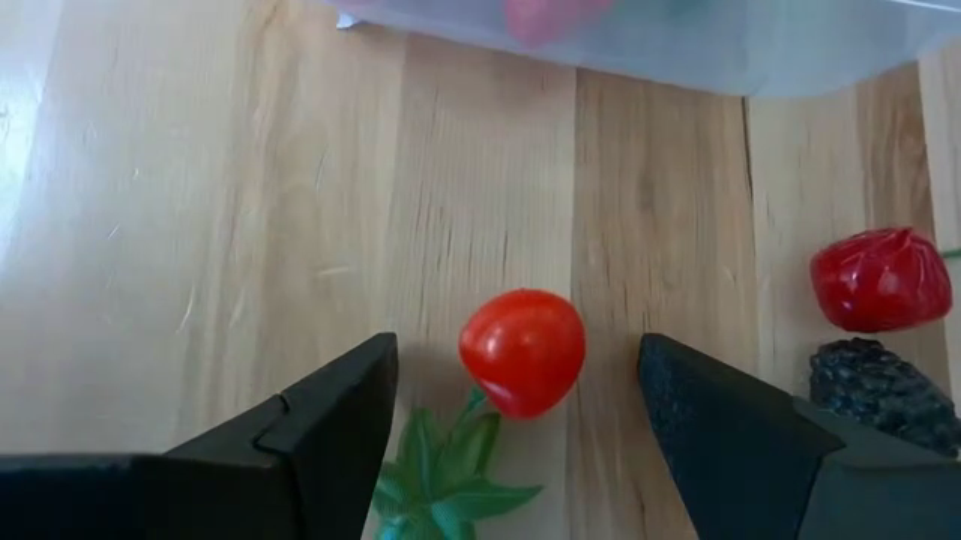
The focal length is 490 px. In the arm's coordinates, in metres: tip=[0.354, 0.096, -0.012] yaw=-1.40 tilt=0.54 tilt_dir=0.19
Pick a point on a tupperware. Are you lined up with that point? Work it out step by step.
Tupperware: at (646, 36)
Where the gripper would land: (529, 359)
Offset right in the picture ≈ 0.033 m
Offset up in the picture ≈ 0.084 m
Picture right, in the arm's axes = (cos(yaw), sin(yaw)) = (cos(-1.40), sin(-1.40)) = (0.170, -0.985)
Picture up, in the arm's axes = (-sin(yaw), cos(yaw)) = (0.985, 0.170)
Move = offset right × picture right + offset up × picture up = 0.033 × (0.170, -0.985) + 0.084 × (0.985, 0.170) = (0.088, -0.018) m
Target = tip + move = (0.354, 0.096) + (0.088, -0.018) = (0.442, 0.078) m
Length of the move = √(0.088² + (-0.018)²) = 0.090 m
Lined up (within 0.02 m)? 0.090 ≥ 0.02, so no
